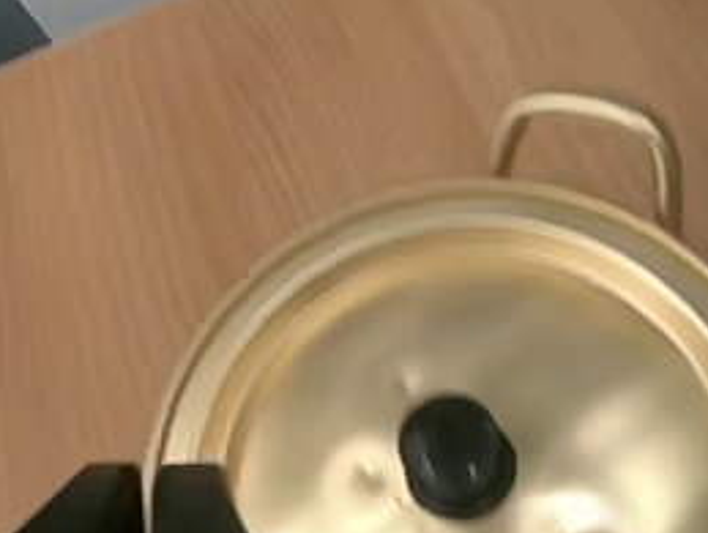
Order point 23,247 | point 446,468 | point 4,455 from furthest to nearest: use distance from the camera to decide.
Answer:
point 23,247
point 4,455
point 446,468

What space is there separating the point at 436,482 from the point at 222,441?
0.07 meters

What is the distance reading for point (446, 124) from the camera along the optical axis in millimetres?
414

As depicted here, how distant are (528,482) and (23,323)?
23.4 cm

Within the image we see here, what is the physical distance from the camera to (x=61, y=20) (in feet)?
1.76

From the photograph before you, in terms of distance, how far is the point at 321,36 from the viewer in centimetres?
44.9

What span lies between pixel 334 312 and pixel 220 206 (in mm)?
128

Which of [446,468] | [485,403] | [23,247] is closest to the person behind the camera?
[446,468]

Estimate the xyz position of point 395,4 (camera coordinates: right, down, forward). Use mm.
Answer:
(16, -110, 447)

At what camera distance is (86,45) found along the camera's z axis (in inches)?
18.98

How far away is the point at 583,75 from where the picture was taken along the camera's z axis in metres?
0.41

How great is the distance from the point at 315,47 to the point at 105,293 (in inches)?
5.33

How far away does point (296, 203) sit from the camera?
16.35 inches

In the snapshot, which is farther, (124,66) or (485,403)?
(124,66)

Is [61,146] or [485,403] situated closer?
[485,403]

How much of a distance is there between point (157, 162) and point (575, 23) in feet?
0.58

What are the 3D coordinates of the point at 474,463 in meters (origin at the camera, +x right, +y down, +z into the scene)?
(0.027, 0.046, 0.252)

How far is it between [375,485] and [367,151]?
0.17 m

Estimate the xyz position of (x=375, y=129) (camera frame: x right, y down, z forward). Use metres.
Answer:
(0.008, -0.054, 0.421)

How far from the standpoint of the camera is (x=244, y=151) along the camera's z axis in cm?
43.3

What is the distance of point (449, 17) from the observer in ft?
1.43

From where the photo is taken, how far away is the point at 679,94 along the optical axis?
0.40 meters

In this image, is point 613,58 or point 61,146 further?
point 61,146
